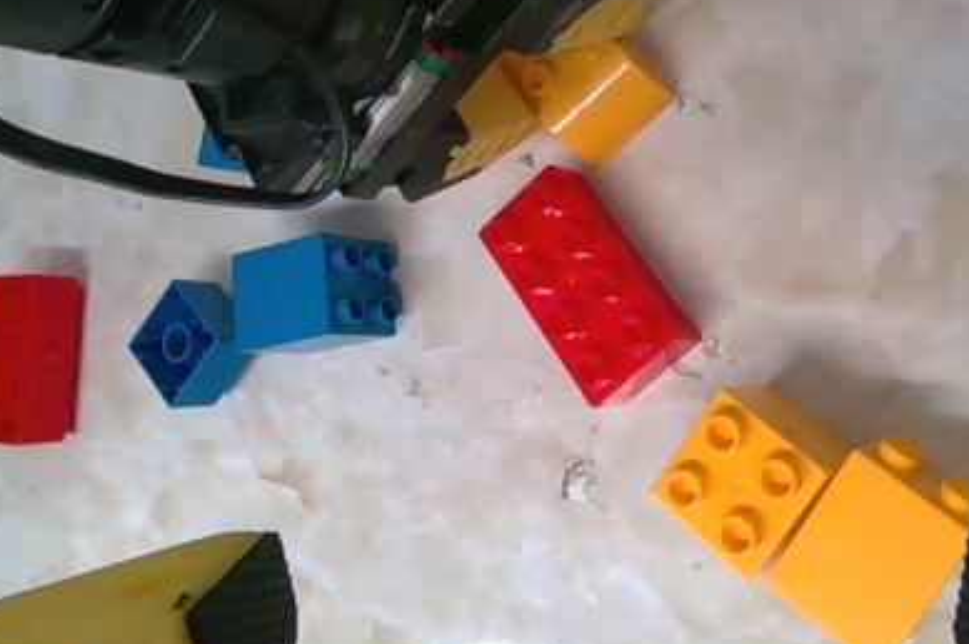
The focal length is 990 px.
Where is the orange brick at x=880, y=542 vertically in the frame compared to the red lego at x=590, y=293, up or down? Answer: down
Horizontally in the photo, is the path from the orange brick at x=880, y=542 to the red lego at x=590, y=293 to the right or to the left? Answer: left
